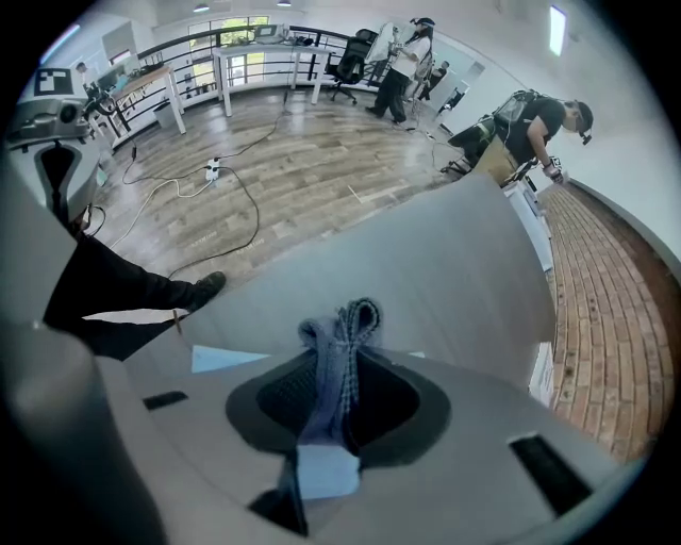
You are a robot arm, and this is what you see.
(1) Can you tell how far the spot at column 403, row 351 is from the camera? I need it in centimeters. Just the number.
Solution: 15.3
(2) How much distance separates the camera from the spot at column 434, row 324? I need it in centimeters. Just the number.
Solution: 17.3
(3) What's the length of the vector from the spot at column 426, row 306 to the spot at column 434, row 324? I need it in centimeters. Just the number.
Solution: 2.6
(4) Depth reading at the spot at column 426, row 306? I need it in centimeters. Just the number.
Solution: 17.7
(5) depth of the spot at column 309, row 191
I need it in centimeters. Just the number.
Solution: 110.6
